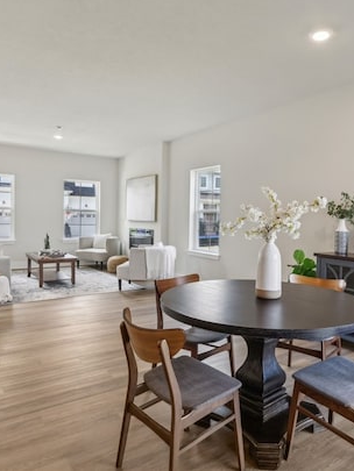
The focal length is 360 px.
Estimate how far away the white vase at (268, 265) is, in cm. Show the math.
Opposite edges: (270, 239), (270, 299)
Actual span: about 35.9 cm
Span in the image = 299 - 239 = 60 px
Depth = focal length * actual span / span in the image = 360 * 35.9 / 60 = 215.4 cm
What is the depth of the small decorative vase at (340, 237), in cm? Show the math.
Opposite edges: (343, 218), (340, 255)
Actual span: about 36.1 cm
Span in the image = sqrt((343 - 340)^2 + (255 - 218)^2) = 37 px
Depth = focal length * actual span / span in the image = 360 * 36.1 / 37 = 351.2 cm
